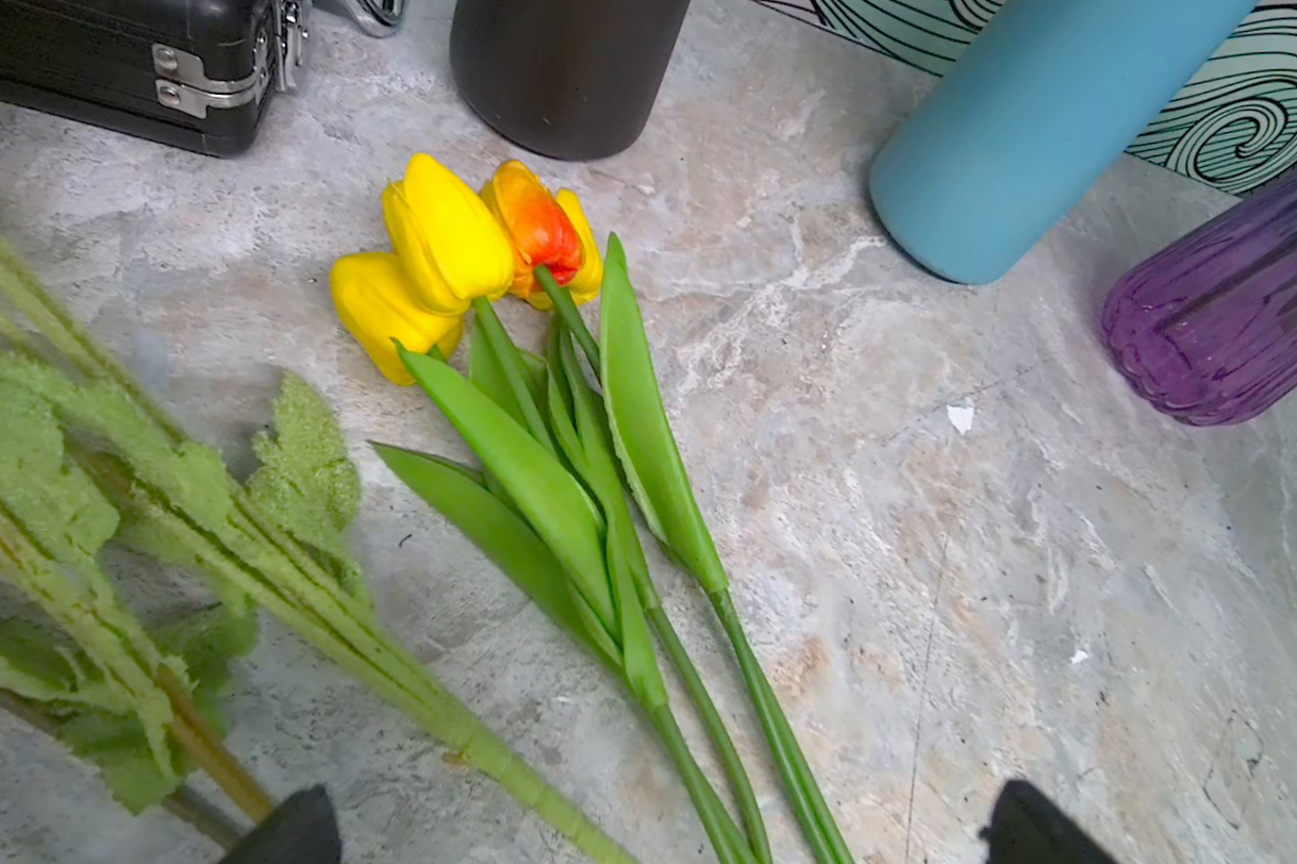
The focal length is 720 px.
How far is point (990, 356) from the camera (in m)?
0.401
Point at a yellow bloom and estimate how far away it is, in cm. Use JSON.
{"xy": [380, 311], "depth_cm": 23.4}
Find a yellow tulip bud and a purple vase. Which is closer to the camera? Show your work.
Yellow tulip bud: pixel (451, 244), depth ~ 21.9 cm
Purple vase: pixel (1239, 311), depth ~ 39.3 cm
Compare the depths: 21.9 < 39.3
Closer: yellow tulip bud
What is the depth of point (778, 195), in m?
0.404
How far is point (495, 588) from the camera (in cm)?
23.4
